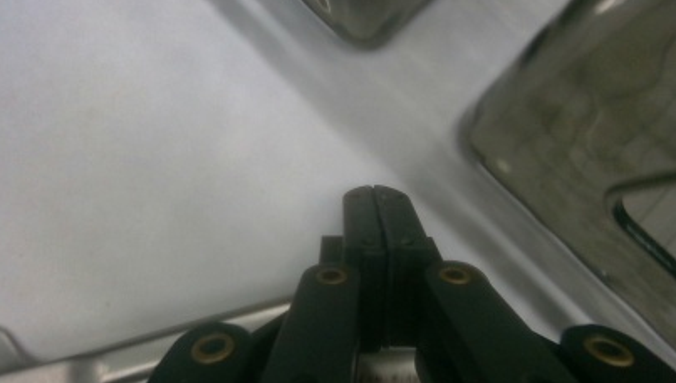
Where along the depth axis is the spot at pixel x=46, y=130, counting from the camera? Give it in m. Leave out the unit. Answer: 0.115
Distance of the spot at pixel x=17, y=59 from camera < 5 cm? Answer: No
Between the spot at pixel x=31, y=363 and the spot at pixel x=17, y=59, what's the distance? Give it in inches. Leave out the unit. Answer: 3.7
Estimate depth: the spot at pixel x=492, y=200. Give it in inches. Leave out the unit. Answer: 4.4
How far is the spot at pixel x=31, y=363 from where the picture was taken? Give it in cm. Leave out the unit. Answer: 10.6
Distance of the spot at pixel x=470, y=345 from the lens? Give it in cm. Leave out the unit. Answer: 5.3
